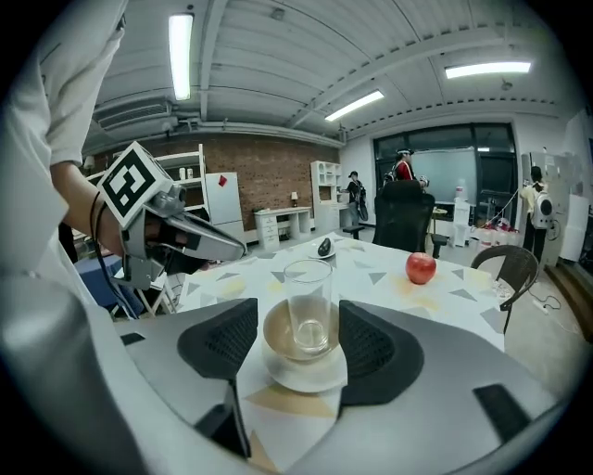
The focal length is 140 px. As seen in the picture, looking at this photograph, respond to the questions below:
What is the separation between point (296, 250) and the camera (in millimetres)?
594

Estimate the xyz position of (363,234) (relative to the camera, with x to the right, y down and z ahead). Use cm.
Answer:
(156.2, 4.3, 319.7)

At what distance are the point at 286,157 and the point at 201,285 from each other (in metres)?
3.582

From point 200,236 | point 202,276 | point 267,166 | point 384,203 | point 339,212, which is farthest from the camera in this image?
point 339,212

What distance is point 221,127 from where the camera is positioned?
215.3cm

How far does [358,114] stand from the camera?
8.482ft

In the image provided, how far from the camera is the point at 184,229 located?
132mm

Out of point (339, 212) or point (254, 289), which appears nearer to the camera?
point (254, 289)

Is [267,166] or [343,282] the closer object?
[343,282]

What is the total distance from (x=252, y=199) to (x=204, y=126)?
1804 millimetres

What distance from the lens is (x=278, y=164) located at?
10.594 feet

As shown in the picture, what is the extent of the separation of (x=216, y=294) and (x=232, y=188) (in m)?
2.295

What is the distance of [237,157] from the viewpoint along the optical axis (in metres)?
2.711

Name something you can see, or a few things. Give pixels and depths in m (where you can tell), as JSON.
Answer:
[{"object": "small brown bowl", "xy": [275, 335], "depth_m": 0.178}, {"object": "clear glass", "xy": [307, 301]}, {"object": "white saucer", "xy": [310, 378]}]

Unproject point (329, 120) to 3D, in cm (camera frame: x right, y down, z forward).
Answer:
(60.6, -220.8, 230.4)

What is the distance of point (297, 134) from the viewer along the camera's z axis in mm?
2961

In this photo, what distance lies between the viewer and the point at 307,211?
322.5 centimetres

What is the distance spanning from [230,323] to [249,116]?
359.1 centimetres
